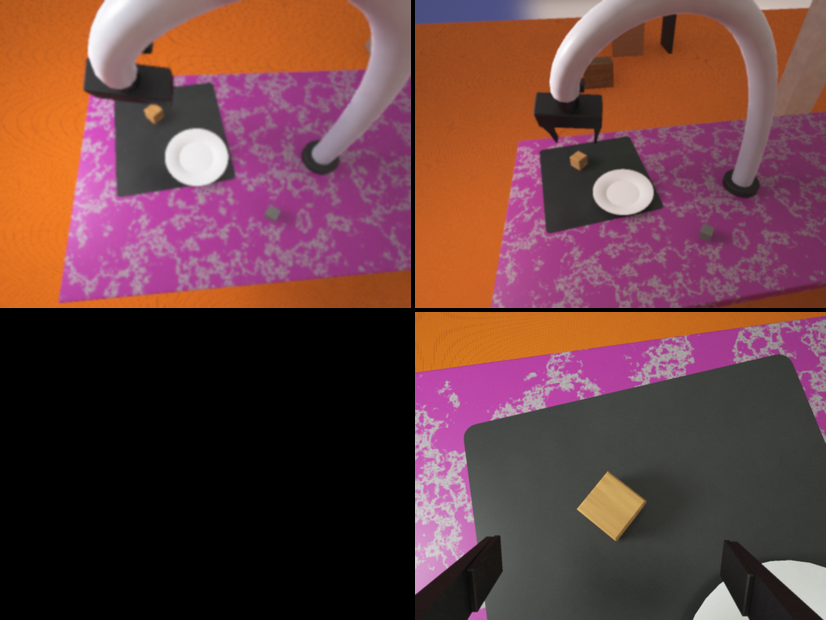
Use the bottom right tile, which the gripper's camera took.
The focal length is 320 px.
Q: Tell the distance of the fingers tips to the block @ (x=612, y=506). Report lengths in mm. No need to be exact. Tell me briefly.
A: Around 82 millimetres, I'd say.
